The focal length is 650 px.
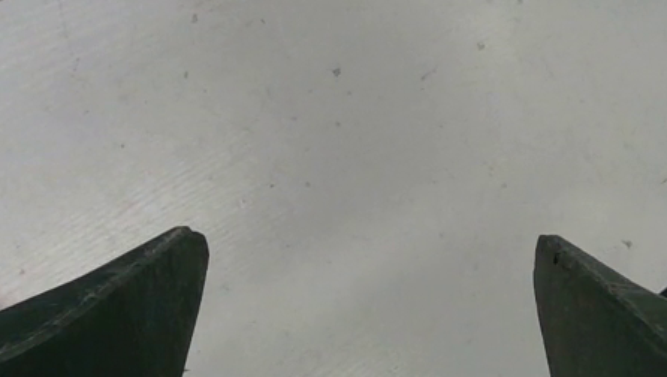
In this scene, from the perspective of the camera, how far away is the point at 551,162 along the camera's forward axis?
396mm

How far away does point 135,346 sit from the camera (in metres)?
0.114

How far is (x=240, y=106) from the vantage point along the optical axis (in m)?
0.372

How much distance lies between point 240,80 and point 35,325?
293mm

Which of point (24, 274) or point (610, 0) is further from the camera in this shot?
point (610, 0)

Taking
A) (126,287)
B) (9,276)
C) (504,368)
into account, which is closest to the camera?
(126,287)

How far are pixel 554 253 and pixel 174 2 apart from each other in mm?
306

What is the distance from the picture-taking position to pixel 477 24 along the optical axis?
40.1 centimetres

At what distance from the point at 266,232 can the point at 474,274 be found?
12.4 centimetres

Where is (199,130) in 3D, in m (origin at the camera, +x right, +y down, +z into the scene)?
(-0.073, -0.032, 0.367)

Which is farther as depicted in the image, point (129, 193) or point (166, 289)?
point (129, 193)

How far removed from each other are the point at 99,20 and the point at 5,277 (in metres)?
0.145

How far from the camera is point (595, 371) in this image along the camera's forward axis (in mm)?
100

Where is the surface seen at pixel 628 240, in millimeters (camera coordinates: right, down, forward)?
(188, 33, 396)

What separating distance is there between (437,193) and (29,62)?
9.33 inches

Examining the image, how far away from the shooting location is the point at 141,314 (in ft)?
0.384

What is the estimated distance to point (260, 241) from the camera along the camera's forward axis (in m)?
0.364

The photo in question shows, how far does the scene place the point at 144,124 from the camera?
363 millimetres

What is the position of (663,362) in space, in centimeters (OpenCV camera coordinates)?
(4.0, 2.1, 7.5)

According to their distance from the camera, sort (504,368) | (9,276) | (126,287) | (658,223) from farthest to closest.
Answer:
(658,223)
(504,368)
(9,276)
(126,287)

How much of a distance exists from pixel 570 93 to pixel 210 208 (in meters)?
0.235

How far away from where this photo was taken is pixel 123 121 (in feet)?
1.187

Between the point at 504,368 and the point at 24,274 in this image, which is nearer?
the point at 24,274
